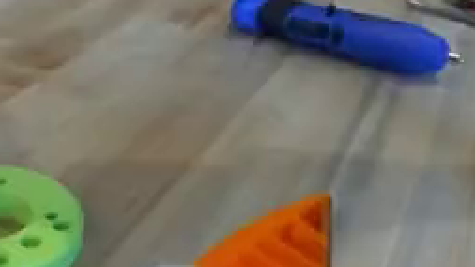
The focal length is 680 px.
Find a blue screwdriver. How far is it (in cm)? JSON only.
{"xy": [380, 44], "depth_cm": 63.2}
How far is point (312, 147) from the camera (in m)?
0.518
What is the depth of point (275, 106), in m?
0.554
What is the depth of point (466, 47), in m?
0.753
